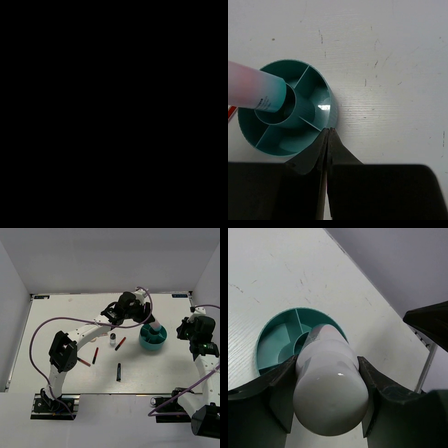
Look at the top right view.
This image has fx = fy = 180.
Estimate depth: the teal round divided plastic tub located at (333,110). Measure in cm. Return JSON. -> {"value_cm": 29.5}
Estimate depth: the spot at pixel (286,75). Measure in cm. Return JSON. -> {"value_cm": 32.2}
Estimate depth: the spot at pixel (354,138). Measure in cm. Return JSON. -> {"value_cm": 33.6}
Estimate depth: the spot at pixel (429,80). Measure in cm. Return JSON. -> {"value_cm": 33.6}
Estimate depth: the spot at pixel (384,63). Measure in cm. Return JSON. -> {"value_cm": 35.4}
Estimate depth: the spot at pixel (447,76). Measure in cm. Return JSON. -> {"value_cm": 33.3}
